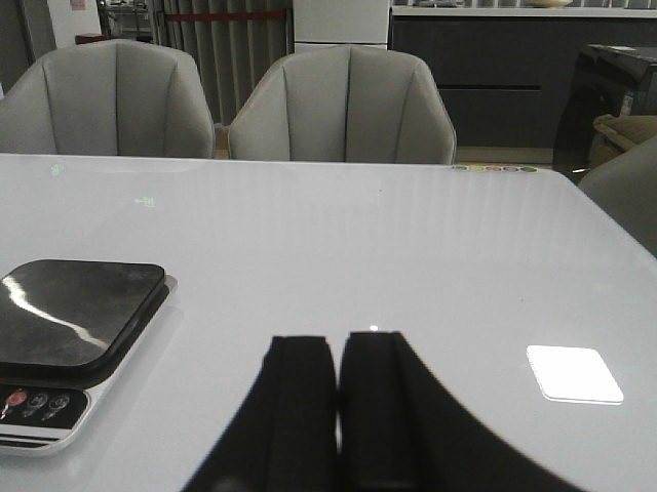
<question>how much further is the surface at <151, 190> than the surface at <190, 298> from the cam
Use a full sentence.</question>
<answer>Seen from the camera, the surface at <151, 190> lies further off than the surface at <190, 298> by about 276 mm.</answer>
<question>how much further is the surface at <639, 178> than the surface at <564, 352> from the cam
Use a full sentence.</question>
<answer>Seen from the camera, the surface at <639, 178> lies further off than the surface at <564, 352> by about 299 mm.</answer>
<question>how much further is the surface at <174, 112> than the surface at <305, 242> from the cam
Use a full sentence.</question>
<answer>Seen from the camera, the surface at <174, 112> lies further off than the surface at <305, 242> by about 526 mm.</answer>
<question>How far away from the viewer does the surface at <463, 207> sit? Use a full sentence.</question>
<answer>The z-distance from the camera to the surface at <463, 207> is 699 mm.</answer>
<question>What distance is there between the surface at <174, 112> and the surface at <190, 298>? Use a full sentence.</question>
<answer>Between the surface at <174, 112> and the surface at <190, 298>, the distance is 750 mm.</answer>
